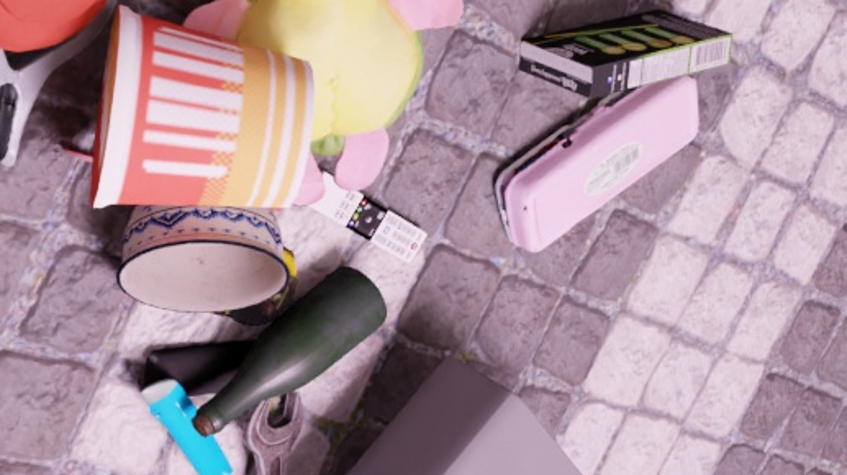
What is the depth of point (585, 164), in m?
1.218
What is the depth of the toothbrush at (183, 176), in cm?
103.5
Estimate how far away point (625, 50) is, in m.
1.161
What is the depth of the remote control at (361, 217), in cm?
114.1
